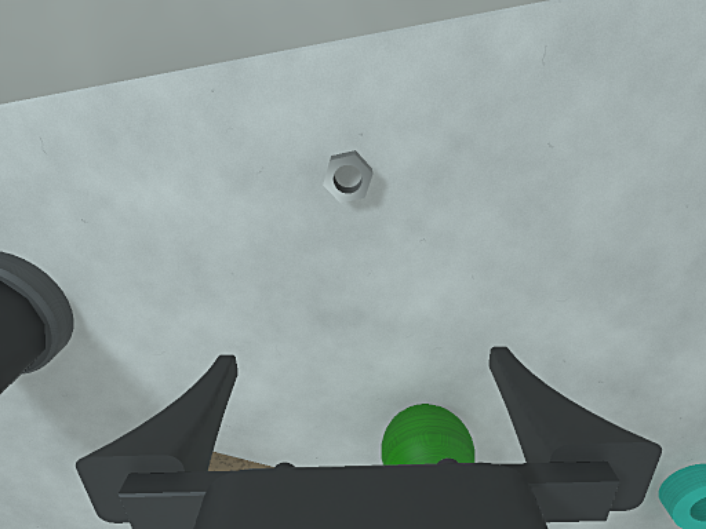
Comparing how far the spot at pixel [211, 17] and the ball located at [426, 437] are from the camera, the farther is the spot at pixel [211, 17].
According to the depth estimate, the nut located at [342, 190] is 258 mm from the camera.
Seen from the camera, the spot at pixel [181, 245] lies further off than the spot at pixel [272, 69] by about 46 mm.
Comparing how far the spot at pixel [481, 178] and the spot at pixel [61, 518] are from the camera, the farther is the spot at pixel [61, 518].
